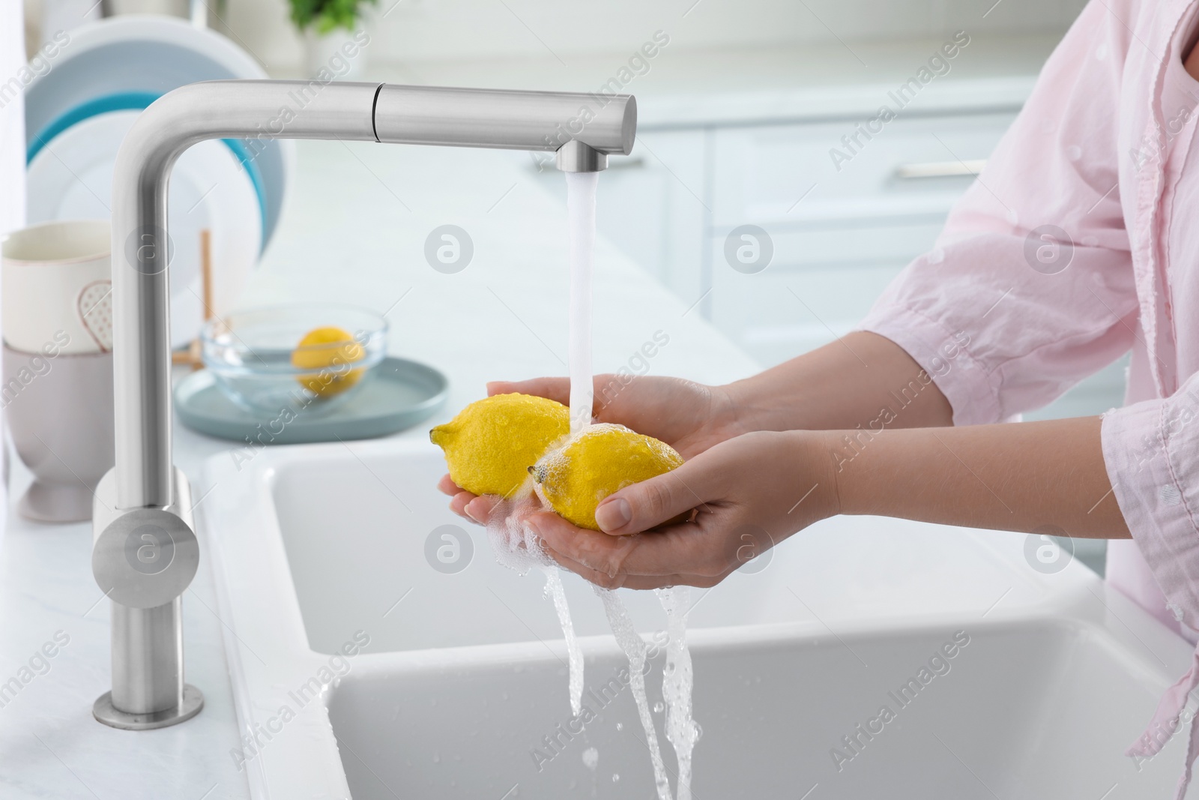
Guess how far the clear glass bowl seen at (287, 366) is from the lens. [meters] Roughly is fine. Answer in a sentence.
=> Seen from the camera, the clear glass bowl seen at (287, 366) lies at a depth of 1.34 m.
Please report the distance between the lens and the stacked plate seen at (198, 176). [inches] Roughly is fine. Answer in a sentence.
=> Looking through the camera, the stacked plate seen at (198, 176) is about 56 in away.
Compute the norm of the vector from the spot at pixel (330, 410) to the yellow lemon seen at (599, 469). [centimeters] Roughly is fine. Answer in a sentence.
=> distance from the spot at pixel (330, 410) to the yellow lemon seen at (599, 469) is roughly 42 cm
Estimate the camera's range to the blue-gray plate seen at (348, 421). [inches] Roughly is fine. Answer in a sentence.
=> The estimated depth of the blue-gray plate seen at (348, 421) from the camera is 52 in.
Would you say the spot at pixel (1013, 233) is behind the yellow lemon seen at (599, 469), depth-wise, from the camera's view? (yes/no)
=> Yes.
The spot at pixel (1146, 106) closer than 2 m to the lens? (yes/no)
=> Yes.
